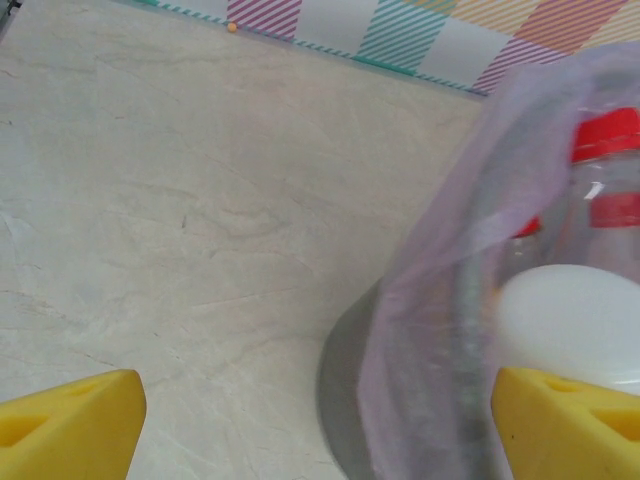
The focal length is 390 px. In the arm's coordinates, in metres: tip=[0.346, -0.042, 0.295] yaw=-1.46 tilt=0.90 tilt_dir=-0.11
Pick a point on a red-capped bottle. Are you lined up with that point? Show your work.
Red-capped bottle: pixel (603, 185)
Going straight down, the gripper lands at: (233, 406)
Offset right in the picture ≈ 0.128 m
Offset up in the picture ≈ 0.080 m
Picture right, in the arm's axes = (cos(yaw), sin(yaw)) = (cos(-1.46), sin(-1.46)) = (0.111, -0.994)
Picture up, in the arm's axes = (-sin(yaw), cos(yaw)) = (0.994, 0.111)
Move = offset right * picture right + offset up * picture up = 0.128 * (0.111, -0.994) + 0.080 * (0.994, 0.111) = (0.094, -0.118) m
New position = tip + move = (0.346, -0.042) + (0.094, -0.118) = (0.440, -0.160) m
Distance to move = sqrt(0.094^2 + (-0.118)^2) = 0.151 m
Lined up (within 0.02 m)? 0.151 >= 0.02, so no
